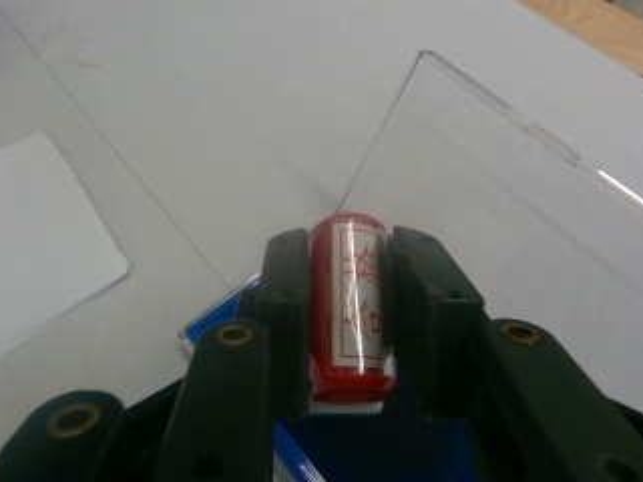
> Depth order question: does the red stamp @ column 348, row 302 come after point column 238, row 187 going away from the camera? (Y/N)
N
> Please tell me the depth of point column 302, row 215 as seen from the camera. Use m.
0.22
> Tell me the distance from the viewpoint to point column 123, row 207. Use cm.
22
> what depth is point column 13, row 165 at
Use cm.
22
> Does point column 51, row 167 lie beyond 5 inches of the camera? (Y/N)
Y
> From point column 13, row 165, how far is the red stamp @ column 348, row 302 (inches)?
9
